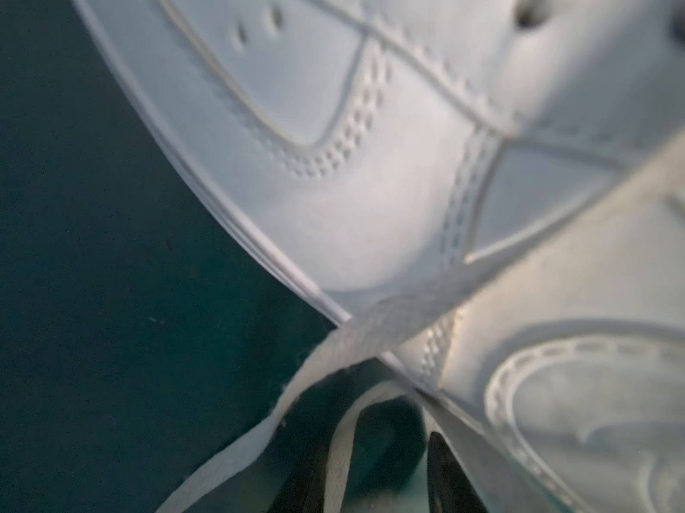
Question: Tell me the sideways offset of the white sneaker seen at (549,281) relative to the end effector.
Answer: Right by 27 millimetres

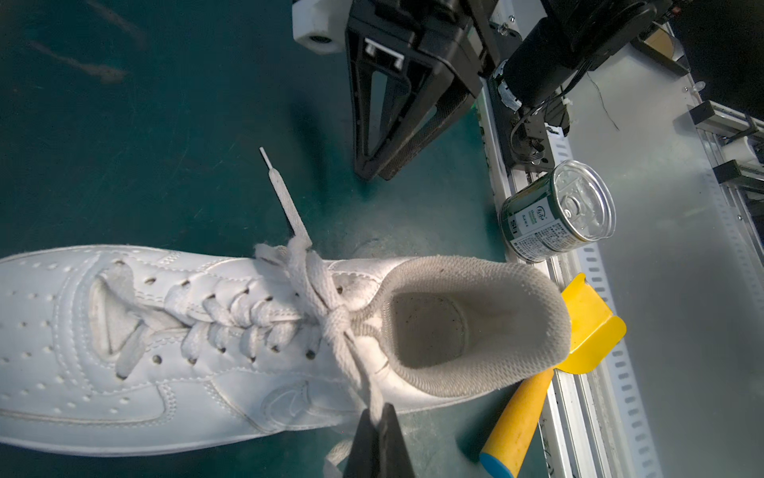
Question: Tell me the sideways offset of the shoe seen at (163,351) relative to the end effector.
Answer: Left by 83 millimetres

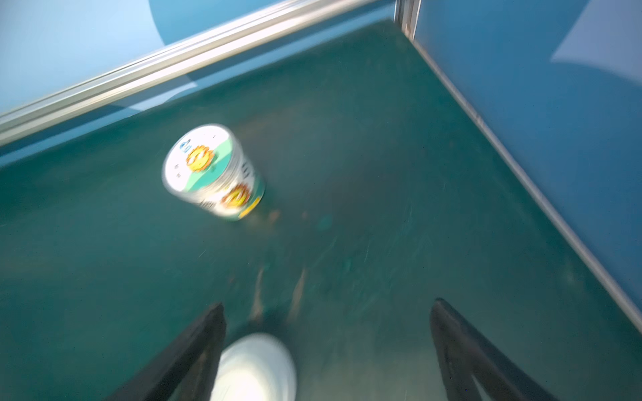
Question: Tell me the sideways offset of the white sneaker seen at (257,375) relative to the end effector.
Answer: Left by 64 millimetres

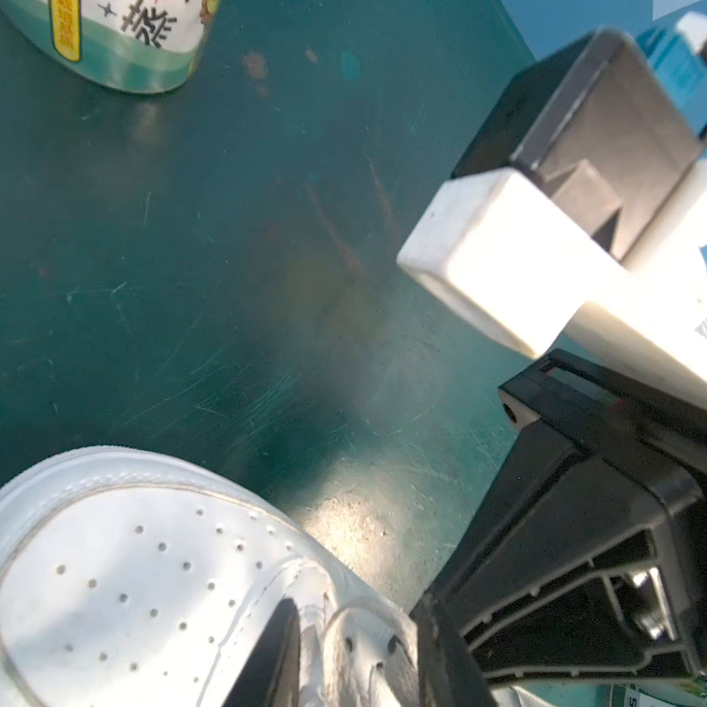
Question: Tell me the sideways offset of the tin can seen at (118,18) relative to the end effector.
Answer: Left by 77 millimetres

